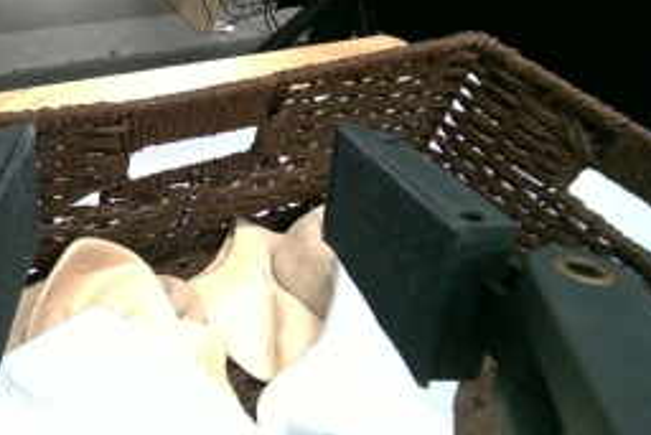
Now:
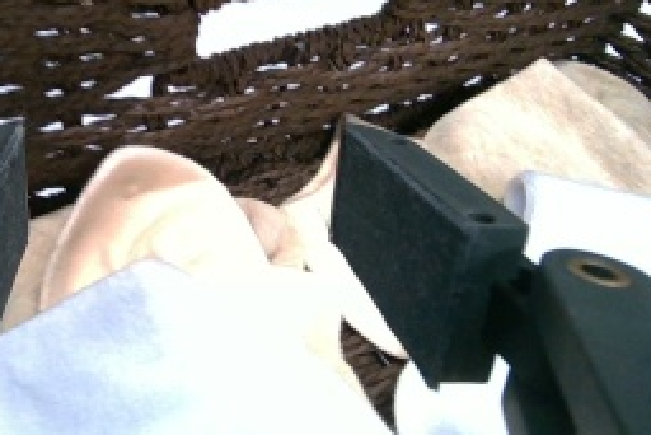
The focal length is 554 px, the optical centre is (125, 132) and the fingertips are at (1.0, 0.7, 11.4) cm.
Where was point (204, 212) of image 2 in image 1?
[134, 283]
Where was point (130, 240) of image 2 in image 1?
[84, 302]
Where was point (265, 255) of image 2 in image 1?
[176, 314]
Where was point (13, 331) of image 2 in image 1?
[11, 352]
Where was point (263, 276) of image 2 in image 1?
[174, 326]
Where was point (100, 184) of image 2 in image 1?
[65, 262]
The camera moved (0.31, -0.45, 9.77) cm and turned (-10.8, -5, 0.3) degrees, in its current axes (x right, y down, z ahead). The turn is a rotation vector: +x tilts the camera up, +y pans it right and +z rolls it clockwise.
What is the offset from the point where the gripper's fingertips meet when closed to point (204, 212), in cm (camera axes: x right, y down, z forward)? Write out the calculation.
Match in image 1: (134, 283)
Lens distortion: small
Corrected for the turn = (134, 283) rotated by (10.8, 5, -0.3) degrees = (182, 175)
Shift in y = 175 - 212 = -37 px
Pixels from centre = 175 - 132 = 43 px
Depth = (focal length * move down - pixels from centre * move ahead) / shift = (554 * (-0.45) - 43 * 9.77) / (-37) = (-249.3 - 420.11) / (-37) = -669.41 / (-37) = 18.1 cm
Right of the camera = (x - centre x) * depth / focal length = (204 - 125) * 18.1 / 554 = 2.6 cm
Down from the camera = (y - centre y) * depth / focal length = (212 - 132) * 18.1 / 554 = 2.6 cm
Offset = (right, down, depth) - fingertips = (2.6, 2.6, 18.1) - (1.0, 0.7, 11.4) = (1.6, 1.9, 6.7) cm
Between the fingers? no
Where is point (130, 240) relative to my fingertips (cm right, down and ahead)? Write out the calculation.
Match in image 1: (84, 302)
Lens distortion: small
Corrected for the turn = (84, 302) rotated by (10.8, 5, -0.3) degrees = (134, 193)
Shift in y = 193 - 240 = -47 px
Pixels from centre = 193 - 132 = 61 px
Depth = (focal length * move down - pixels from centre * move ahead) / shift = (554 * (-0.45) - 61 * 9.77) / (-47) = (-249.3 - 595.97) / (-47) = -845.27 / (-47) = 18.0 cm
Right of the camera = (x - centre x) * depth / focal length = (130 - 125) * 18.0 / 554 = 0.2 cm
Down from the camera = (y - centre y) * depth / focal length = (240 - 132) * 18.0 / 554 = 3.5 cm
Offset = (right, down, depth) - fingertips = (0.2, 3.5, 18.0) - (1.0, 0.7, 11.4) = (-0.8, 2.8, 6.6) cm
Between the fingers? no
